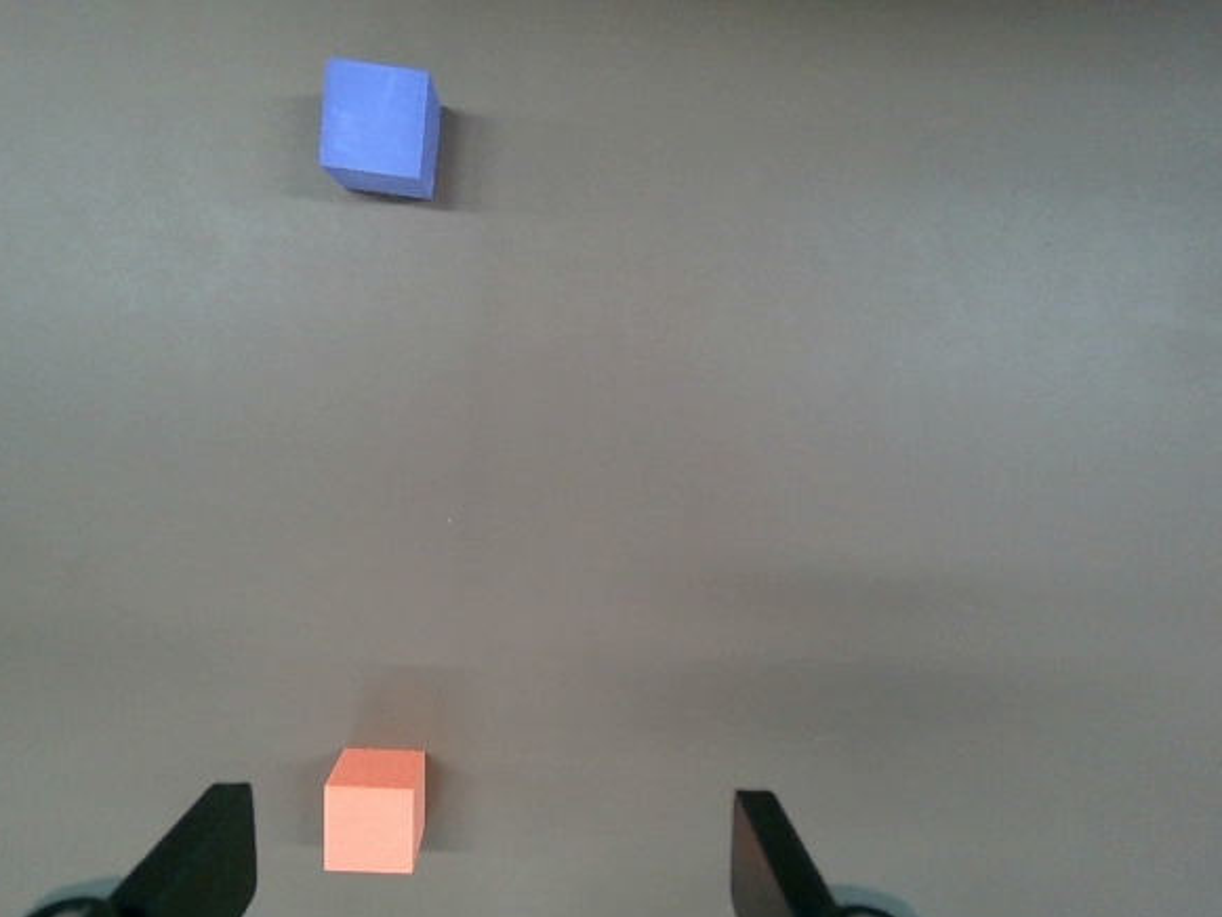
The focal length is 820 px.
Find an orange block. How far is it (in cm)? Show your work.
Location: (375, 812)
Opposite edges: (374, 749), (374, 873)
Apparent size = 873 − 749 = 124 px
Physical size ≈ 8.4 cm
Depth = focal length × physical size / apparent size = 820 × 8.4 / 124 = 55.5 cm
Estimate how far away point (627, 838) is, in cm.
61.8
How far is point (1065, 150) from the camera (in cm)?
54.0
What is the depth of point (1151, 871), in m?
0.64
